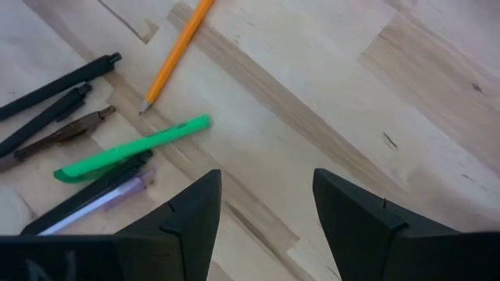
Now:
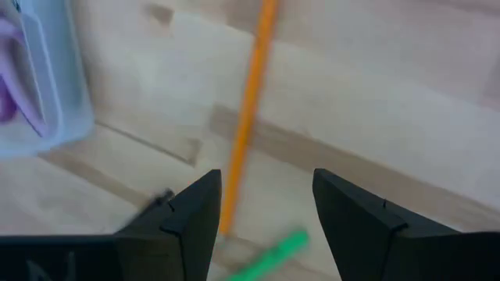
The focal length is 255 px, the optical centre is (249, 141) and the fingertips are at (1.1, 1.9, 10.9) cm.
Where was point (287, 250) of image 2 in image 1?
[189, 125]
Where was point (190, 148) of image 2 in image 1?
[147, 28]
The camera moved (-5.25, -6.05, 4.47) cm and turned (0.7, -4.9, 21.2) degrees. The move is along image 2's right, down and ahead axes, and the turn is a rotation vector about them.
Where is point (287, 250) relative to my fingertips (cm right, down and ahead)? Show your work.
Match in image 1: (189, 125)
Lens distortion: small
With the camera's turn undone = (189, 125) rotated by (-0.7, 4.9, -21.2) degrees = (210, 147)
Shift in y = 147 - 250 = -103 px
Pixels from centre = 147 - 141 = 6 px
Depth = (focal length × move down - pixels from centre × move ahead) / shift = (255 × (-6.05) - 6 × 4.47) / (-103) = (-1542.75 - 26.82) / (-103) = -1569.57 / (-103) = 15.2 cm
Right of the camera = (x - centre x) × depth / focal length = (287 - 249) × 15.2 / 255 = 2.3 cm
Down from the camera = (y - centre y) × depth / focal length = (250 - 141) × 15.2 / 255 = 6.5 cm
Offset = (right, down, depth) - fingertips = (2.3, 6.5, 15.2) - (1.1, 1.9, 10.9) = (1.2, 4.6, 4.3) cm
If I closed now, would that point be between the fingertips? no
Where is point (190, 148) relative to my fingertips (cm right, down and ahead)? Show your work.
Match in image 1: (147, 28)
Lens distortion: small
With the camera's turn undone = (147, 28) rotated by (-0.7, 4.9, -21.2) degrees = (140, 74)
Shift in y = 74 - 148 = -74 px
Pixels from centre = 74 - 141 = -67 px
Depth = (focal length × move down - pixels from centre × move ahead) / shift = (255 × (-6.05) - (-67) × 4.47) / (-74) = (-1542.75 - (-299.49)) / (-74) = -1243.26 / (-74) = 16.8 cm
Right of the camera = (x - centre x) × depth / focal length = (190 - 249) × 16.8 / 255 = -3.9 cm
Down from the camera = (y - centre y) × depth / focal length = (148 - 141) × 16.8 / 255 = 0.5 cm
Offset = (right, down, depth) - fingertips = (-3.9, 0.5, 16.8) - (1.1, 1.9, 10.9) = (-5.0, -1.4, 5.9) cm
If I closed now, would that point be between the fingertips? no
